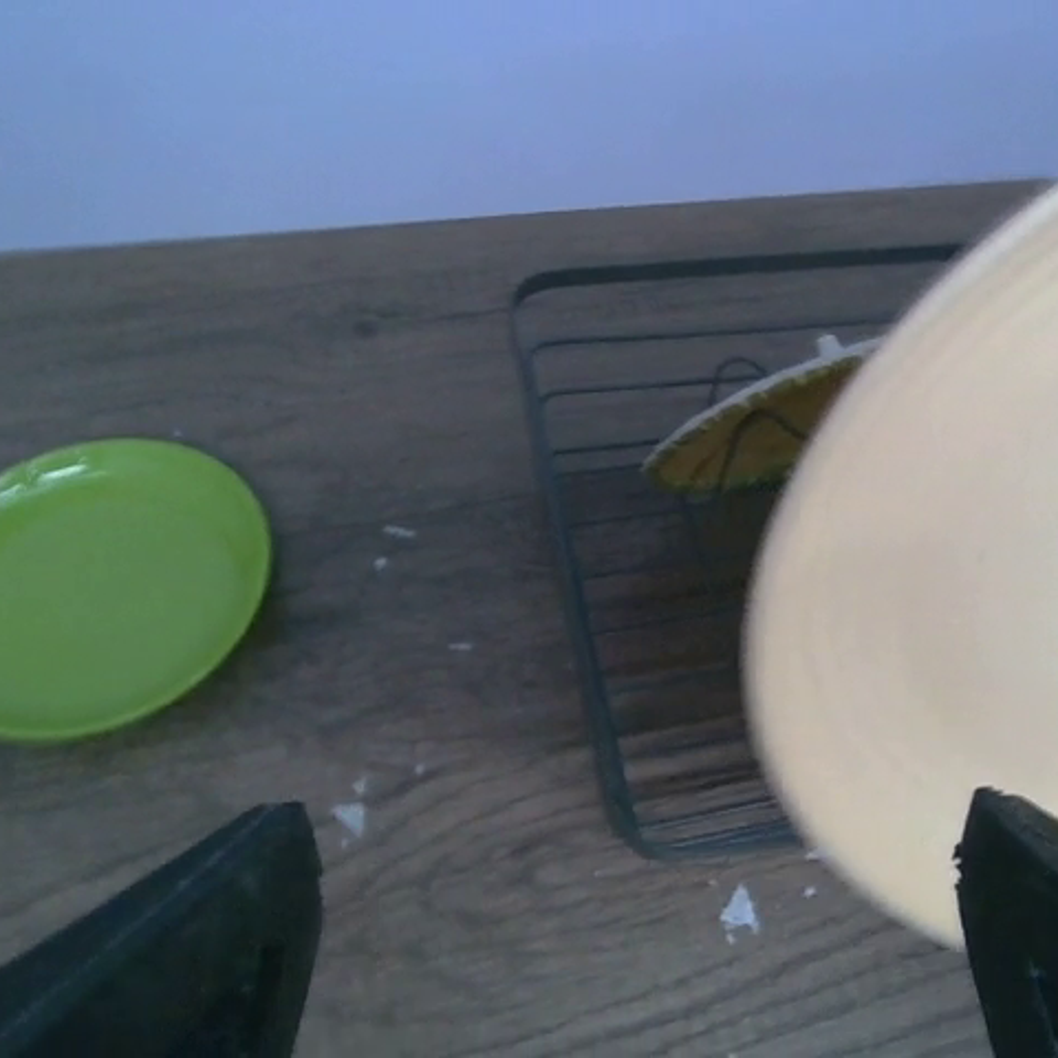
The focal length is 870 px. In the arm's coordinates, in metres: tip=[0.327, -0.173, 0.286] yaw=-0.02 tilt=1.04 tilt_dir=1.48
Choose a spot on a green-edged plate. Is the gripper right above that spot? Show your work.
Green-edged plate: pixel (91, 583)
Spot straight below the gripper: (561, 1047)
Offset right in the image ≈ -0.221 m
Offset up in the image ≈ 0.182 m
Image right, in the arm's axes = (cos(yaw), sin(yaw)) = (cos(-0.02), sin(-0.02)) = (1.000, -0.020)
Image up, in the arm's axes = (-sin(yaw), cos(yaw)) = (0.020, 1.000)
Move = offset right × image right + offset up × image up = -0.221 × (1.000, -0.020) + 0.182 × (0.020, 1.000) = (-0.217, 0.186) m
New position = tip + move = (0.327, -0.173) + (-0.217, 0.186) = (0.110, 0.013) m
Length of the move = √((-0.217)² + 0.186²) = 0.286 m
Lined up (within 0.02 m)? 0.286 ≥ 0.02, so no
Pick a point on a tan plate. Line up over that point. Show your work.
Tan plate: pixel (1043, 583)
Spot straight below the gripper: (561, 1047)
Offset right in the image ≈ 0.085 m
Offset up in the image ≈ 0.062 m
Image right, in the arm's axes = (cos(yaw), sin(yaw)) = (cos(-0.02), sin(-0.02)) = (1.000, -0.020)
Image up, in the arm's axes = (-sin(yaw), cos(yaw)) = (0.020, 1.000)
Move = offset right × image right + offset up × image up = 0.085 × (1.000, -0.020) + 0.062 × (0.020, 1.000) = (0.086, 0.060) m
New position = tip + move = (0.327, -0.173) + (0.086, 0.060) = (0.413, -0.113) m
Length of the move = √(0.086² + 0.060²) = 0.105 m
Lined up before moving (within 0.02 m)? 0.105 ≥ 0.02, so no
